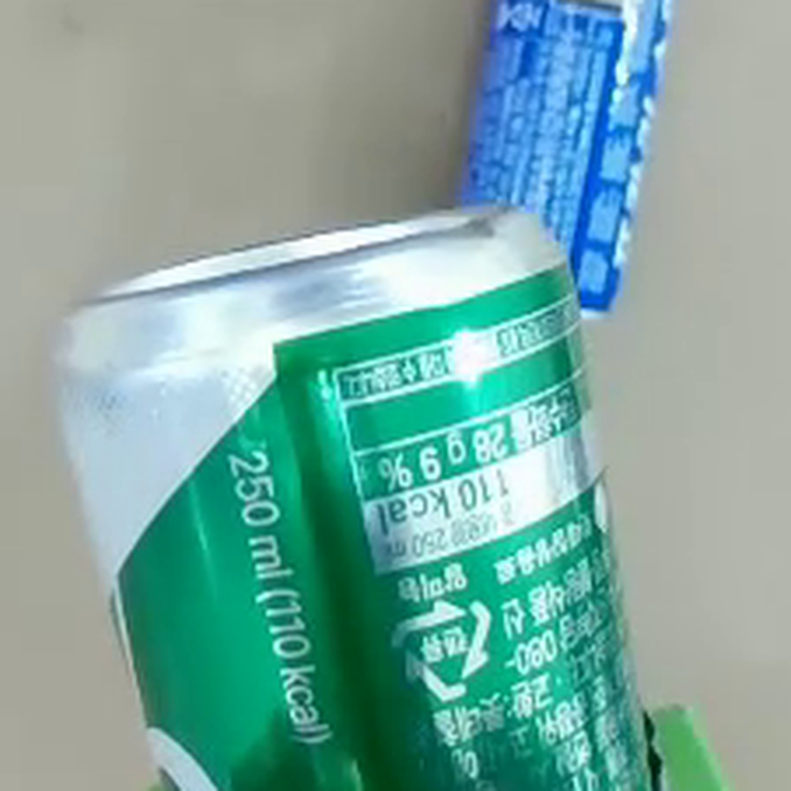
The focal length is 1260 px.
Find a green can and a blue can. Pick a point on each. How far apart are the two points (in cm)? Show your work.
Green can: at (414, 750), depth ~ 11.0 cm
Blue can: at (582, 75), depth ~ 34.0 cm
Gap in the image plane ~ 15.1 cm
Depth gap = 34.0 - 11.0 = 23.0 cm
Distance = sqrt(gap in the image plane**2 + depth gap**2) = sqrt(15.1**2 + 23.0**2) = 27.5 cm
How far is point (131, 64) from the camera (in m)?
0.35
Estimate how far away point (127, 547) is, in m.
0.11
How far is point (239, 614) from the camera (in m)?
0.11
